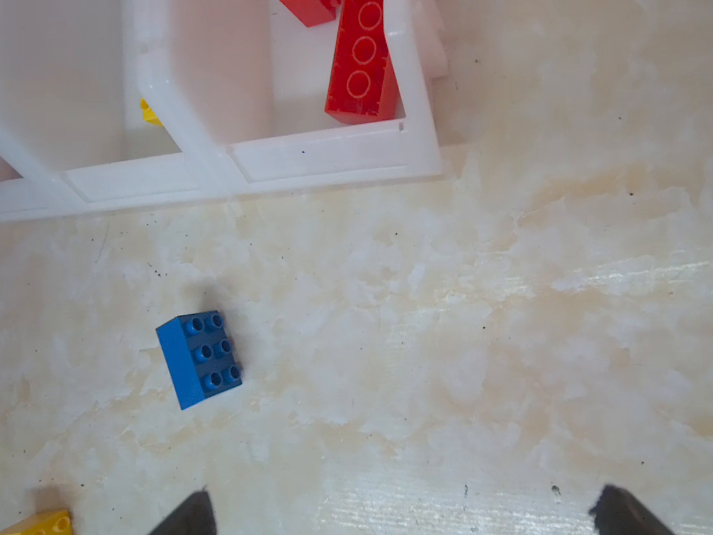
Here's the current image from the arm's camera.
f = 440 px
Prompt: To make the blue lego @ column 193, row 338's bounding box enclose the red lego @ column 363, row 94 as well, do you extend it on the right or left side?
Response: Right

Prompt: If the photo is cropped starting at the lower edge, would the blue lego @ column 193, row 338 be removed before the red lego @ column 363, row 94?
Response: Yes

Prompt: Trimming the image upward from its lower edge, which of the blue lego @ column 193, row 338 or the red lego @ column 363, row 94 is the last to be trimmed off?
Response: The red lego

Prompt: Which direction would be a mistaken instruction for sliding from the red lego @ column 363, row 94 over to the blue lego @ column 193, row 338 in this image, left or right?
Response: Right

